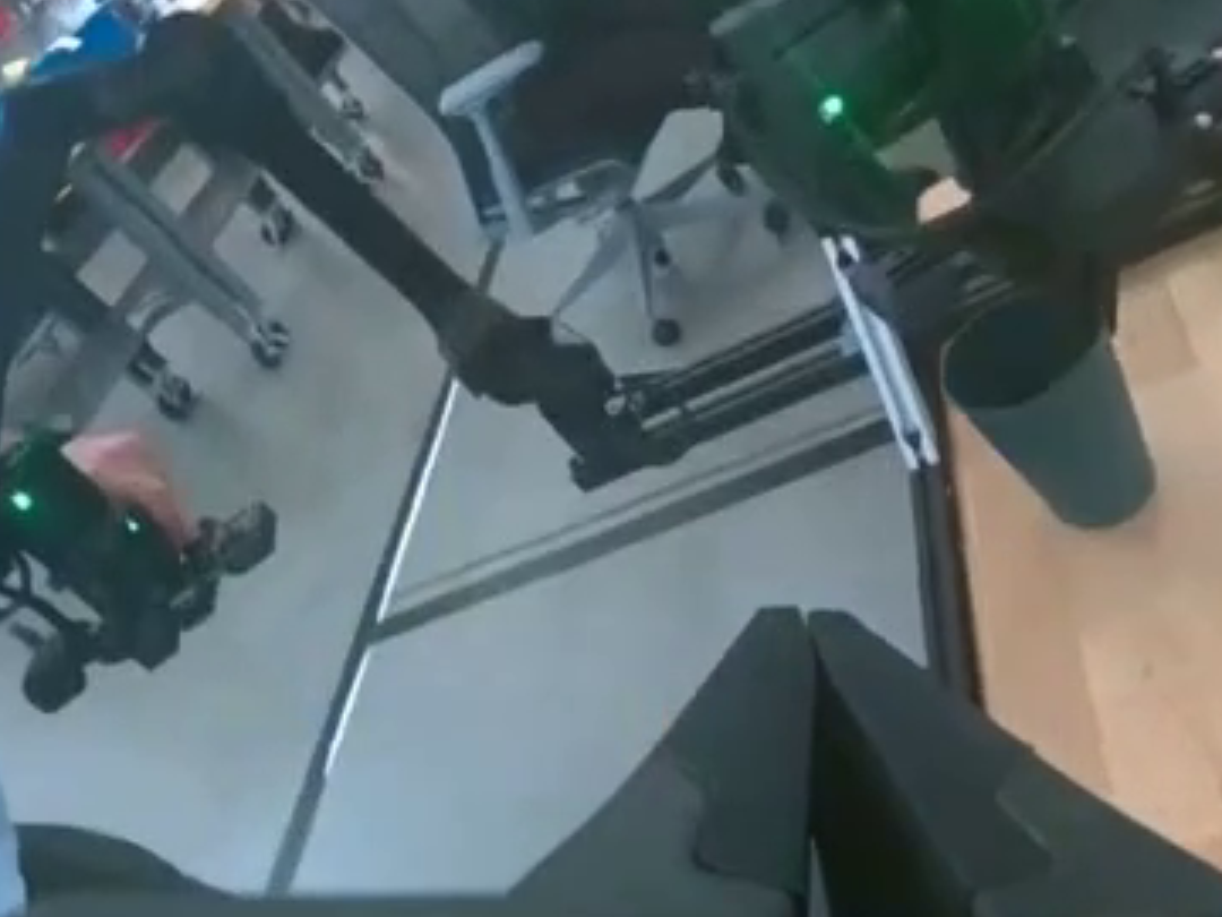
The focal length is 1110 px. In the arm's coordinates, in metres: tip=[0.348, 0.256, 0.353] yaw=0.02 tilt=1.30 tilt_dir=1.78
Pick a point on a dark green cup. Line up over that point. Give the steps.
Dark green cup: pixel (1064, 429)
Going straight down, the gripper lands: below the image
Offset right in the image ≈ -0.001 m
Offset up in the image ≈ 0.336 m
Image right, in the arm's axes = (cos(yaw), sin(yaw)) = (cos(0.02), sin(0.02)) = (1.000, 0.020)
Image up, in the arm's axes = (-sin(yaw), cos(yaw)) = (-0.020, 1.000)
Move = offset right × image right + offset up × image up = -0.001 × (1.000, 0.020) + 0.336 × (-0.020, 1.000) = (-0.008, 0.336) m
Target = tip + move = (0.348, 0.256) + (-0.008, 0.336) = (0.340, 0.592) m
Length of the move = √((-0.008)² + 0.336²) = 0.336 m
Lined up before moving (within 0.02 m)? 0.336 ≥ 0.02, so no
